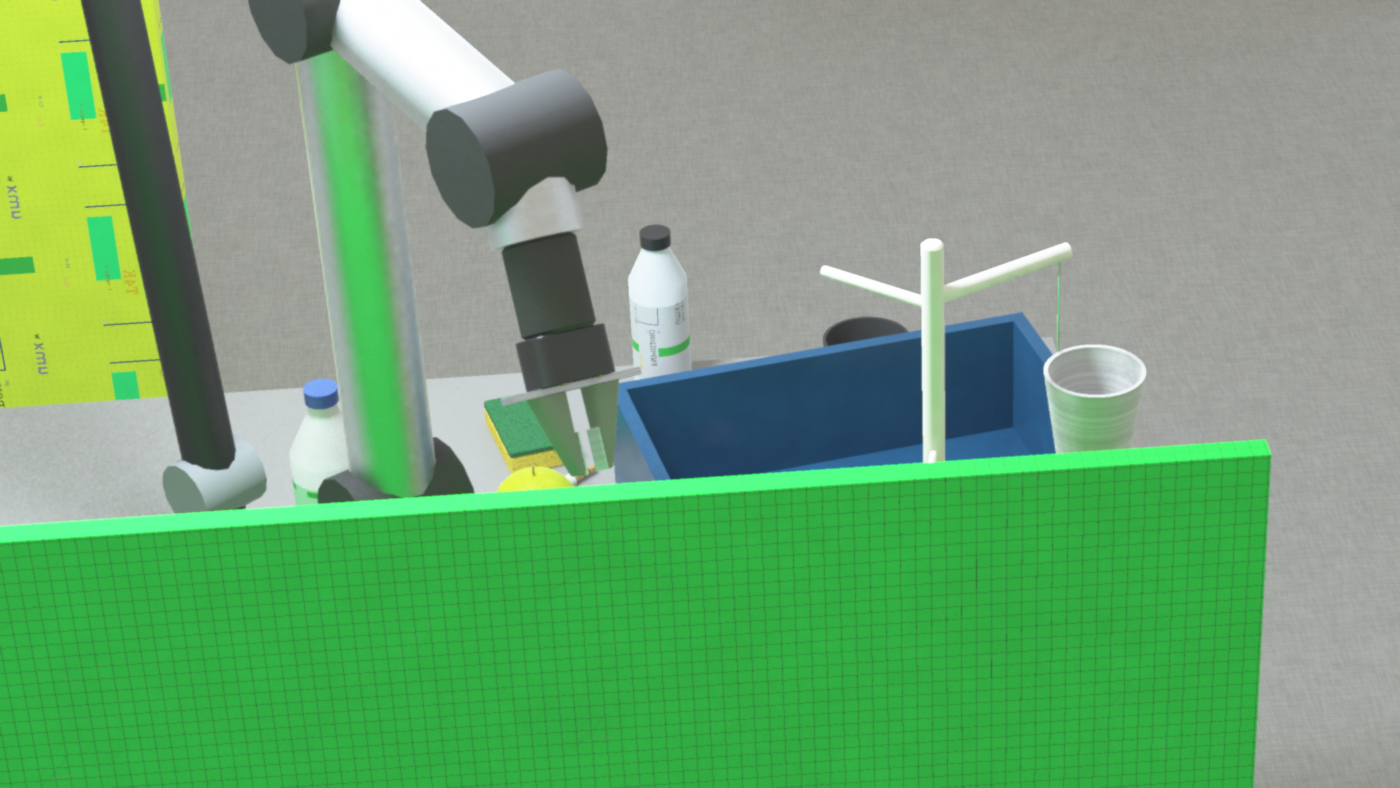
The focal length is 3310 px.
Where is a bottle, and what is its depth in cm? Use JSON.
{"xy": [659, 307], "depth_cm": 318.5}
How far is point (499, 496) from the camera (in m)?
2.296
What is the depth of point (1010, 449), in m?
3.119
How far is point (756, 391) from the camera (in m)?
3.056
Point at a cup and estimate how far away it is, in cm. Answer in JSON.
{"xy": [1093, 397], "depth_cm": 261.7}
